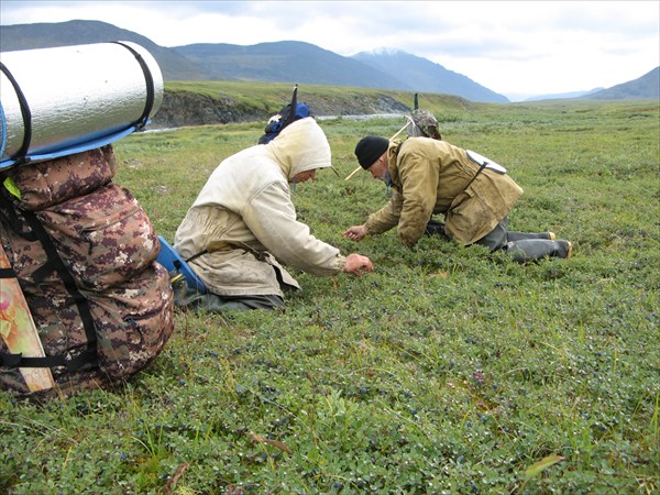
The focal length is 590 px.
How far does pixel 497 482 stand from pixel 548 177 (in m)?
12.6

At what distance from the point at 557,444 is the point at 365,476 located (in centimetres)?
106

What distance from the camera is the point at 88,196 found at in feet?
13.0

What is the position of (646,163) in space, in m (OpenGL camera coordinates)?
(8.29, 2.21, -15.37)

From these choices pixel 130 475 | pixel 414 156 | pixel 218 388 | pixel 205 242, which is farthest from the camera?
pixel 414 156

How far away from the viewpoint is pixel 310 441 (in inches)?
132

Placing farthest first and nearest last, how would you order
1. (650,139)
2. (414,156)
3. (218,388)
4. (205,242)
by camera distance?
(650,139) → (414,156) → (205,242) → (218,388)

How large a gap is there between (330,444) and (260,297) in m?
3.03

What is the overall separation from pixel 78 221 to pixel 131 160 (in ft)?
52.0

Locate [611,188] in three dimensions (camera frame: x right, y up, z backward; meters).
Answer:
(6.10, 1.28, -12.72)

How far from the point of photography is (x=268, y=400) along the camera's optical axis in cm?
383

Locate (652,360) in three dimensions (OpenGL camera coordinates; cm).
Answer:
(231, -81, -419)

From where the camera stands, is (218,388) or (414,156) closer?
(218,388)

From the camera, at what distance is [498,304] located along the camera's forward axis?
593 centimetres

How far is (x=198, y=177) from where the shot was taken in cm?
1505

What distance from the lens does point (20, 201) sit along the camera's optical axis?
3.76m

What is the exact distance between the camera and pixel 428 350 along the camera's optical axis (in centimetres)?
474

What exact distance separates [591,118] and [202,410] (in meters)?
50.9

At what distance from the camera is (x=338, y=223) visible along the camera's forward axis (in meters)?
10.4

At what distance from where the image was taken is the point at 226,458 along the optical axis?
3.27 meters

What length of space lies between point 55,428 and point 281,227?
2.92 meters

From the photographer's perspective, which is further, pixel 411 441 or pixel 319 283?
pixel 319 283

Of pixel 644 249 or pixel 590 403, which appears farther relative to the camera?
pixel 644 249
